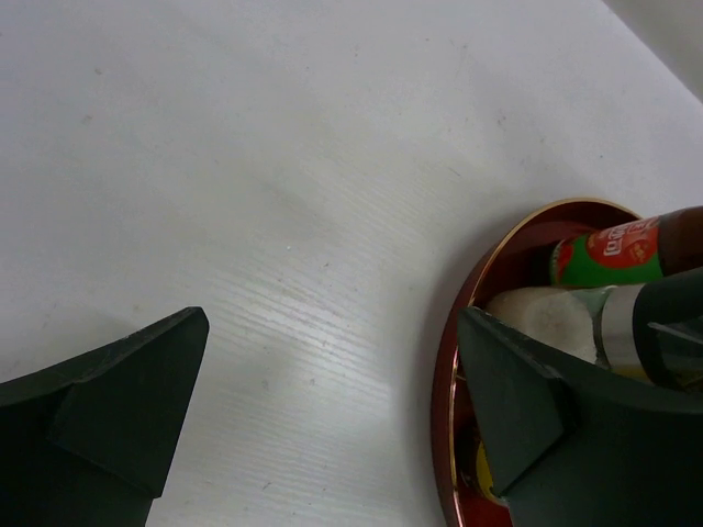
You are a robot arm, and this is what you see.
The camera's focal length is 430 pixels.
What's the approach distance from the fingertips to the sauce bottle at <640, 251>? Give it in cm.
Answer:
6.9
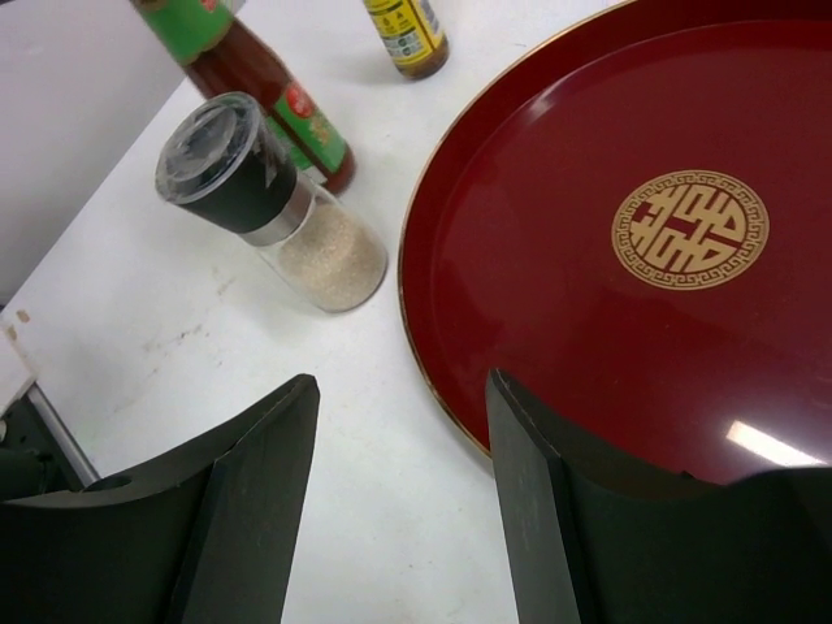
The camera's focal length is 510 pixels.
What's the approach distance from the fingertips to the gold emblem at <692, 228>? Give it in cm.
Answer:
11.5
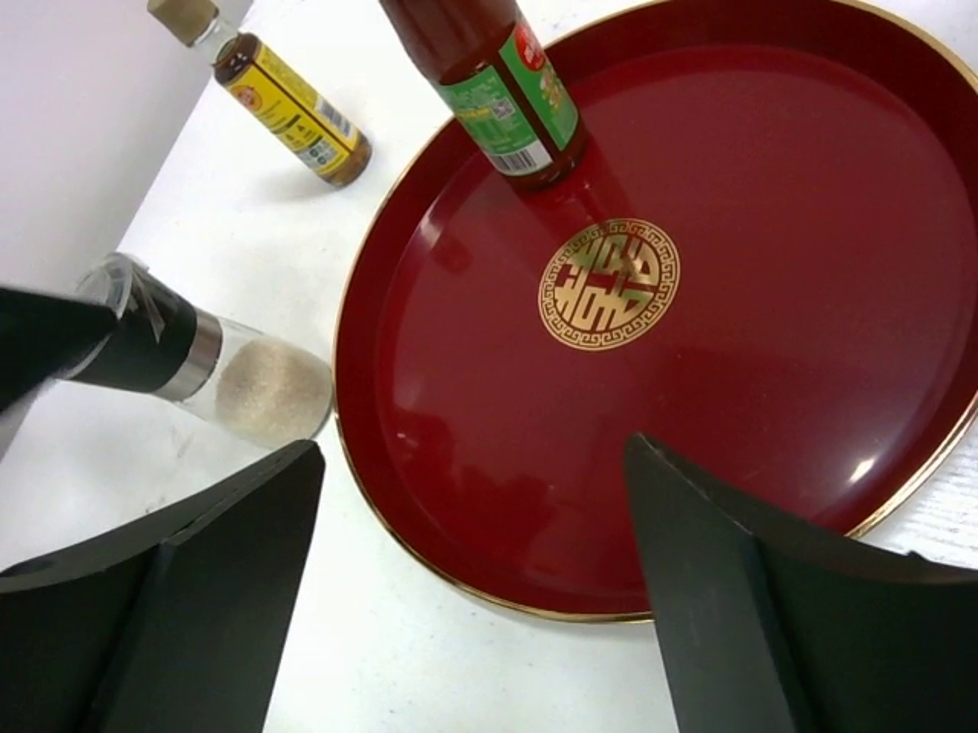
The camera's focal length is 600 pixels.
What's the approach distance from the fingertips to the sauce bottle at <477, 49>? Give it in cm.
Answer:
18.8
